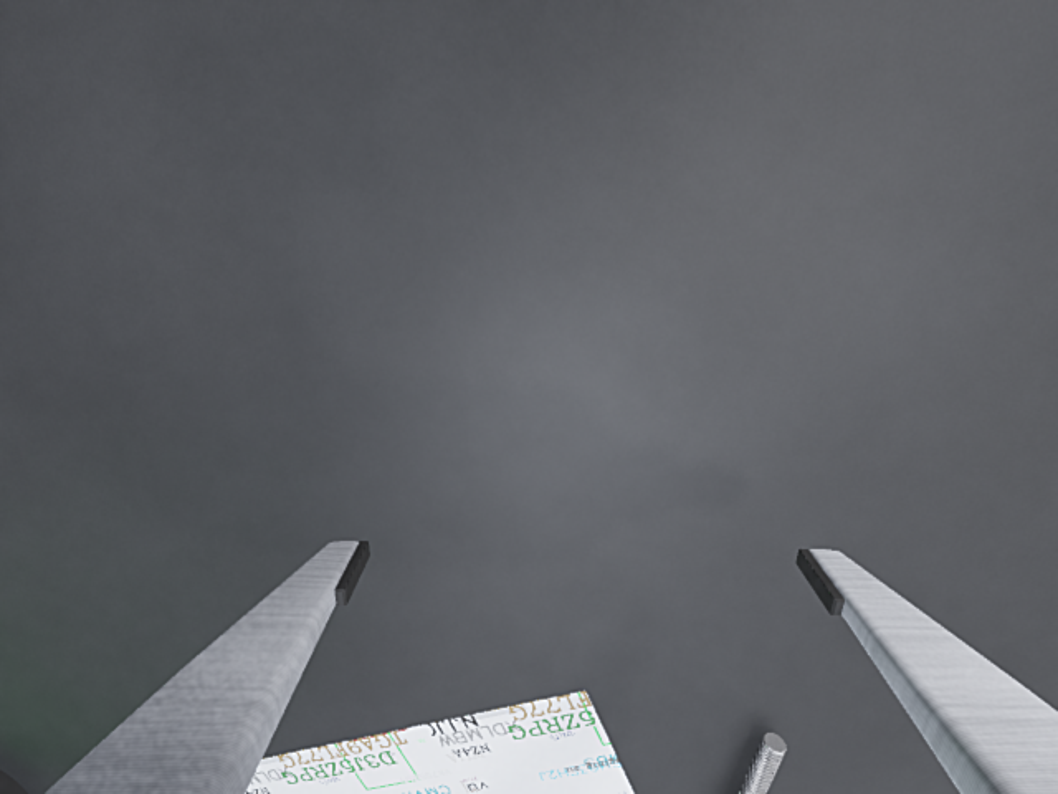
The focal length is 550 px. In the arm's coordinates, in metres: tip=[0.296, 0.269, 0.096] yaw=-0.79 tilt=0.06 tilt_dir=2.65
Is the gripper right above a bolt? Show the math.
Bolt: pixel (764, 765)
Spot straight below the gripper: (580, 471)
Gap right in the picture ≈ 0.069 m
Gap up in the picture ≈ -0.109 m
Picture right, in the arm's axes = (cos(yaw), sin(yaw)) = (cos(-0.79), sin(-0.79)) = (0.704, -0.710)
Picture up, in the arm's axes = (-sin(yaw), cos(yaw)) = (0.710, 0.704)
Move = gap right × picture right + gap up × picture up = 0.069 × (0.704, -0.710) + (-0.109) × (0.710, 0.704) = (-0.029, -0.126) m
New position = tip + move = (0.296, 0.269) + (-0.029, -0.126) = (0.267, 0.143) m
Distance to move = √((-0.029)² + (-0.126)²) = 0.129 m
Lined up (within 0.02 m)? 0.129 ≥ 0.02, so no
